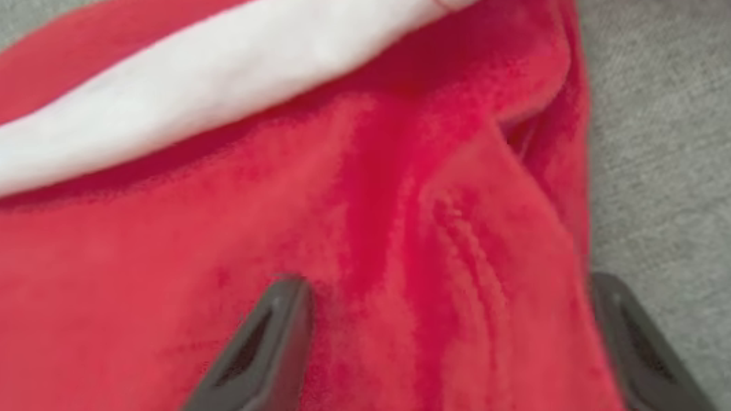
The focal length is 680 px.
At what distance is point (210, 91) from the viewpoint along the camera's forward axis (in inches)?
4.79

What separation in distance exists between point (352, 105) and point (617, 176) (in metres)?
0.05

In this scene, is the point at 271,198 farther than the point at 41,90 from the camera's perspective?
No

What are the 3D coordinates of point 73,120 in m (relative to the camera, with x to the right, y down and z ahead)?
(-0.055, -0.016, 0.134)

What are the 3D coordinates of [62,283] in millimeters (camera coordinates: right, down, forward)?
(-57, 15, 132)

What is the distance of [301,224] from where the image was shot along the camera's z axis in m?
0.11

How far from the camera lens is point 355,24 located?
110 mm

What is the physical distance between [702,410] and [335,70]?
7.4 cm

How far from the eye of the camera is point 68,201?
142mm

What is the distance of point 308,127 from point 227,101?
0.01 m

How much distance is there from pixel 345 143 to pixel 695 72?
59 millimetres

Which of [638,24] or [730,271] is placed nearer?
[730,271]

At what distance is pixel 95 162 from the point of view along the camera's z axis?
0.13 metres

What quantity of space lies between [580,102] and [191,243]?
7.2 cm

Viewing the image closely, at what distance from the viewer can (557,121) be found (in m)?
0.11

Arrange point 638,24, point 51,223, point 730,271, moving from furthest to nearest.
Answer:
point 51,223
point 638,24
point 730,271

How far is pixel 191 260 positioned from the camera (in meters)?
0.12

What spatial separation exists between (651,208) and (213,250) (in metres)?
0.07

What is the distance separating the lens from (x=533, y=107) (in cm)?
10.7

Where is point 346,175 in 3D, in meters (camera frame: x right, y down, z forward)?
(-0.003, -0.005, 0.115)

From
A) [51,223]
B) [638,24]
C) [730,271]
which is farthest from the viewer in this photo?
[51,223]

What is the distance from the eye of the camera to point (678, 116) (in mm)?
107
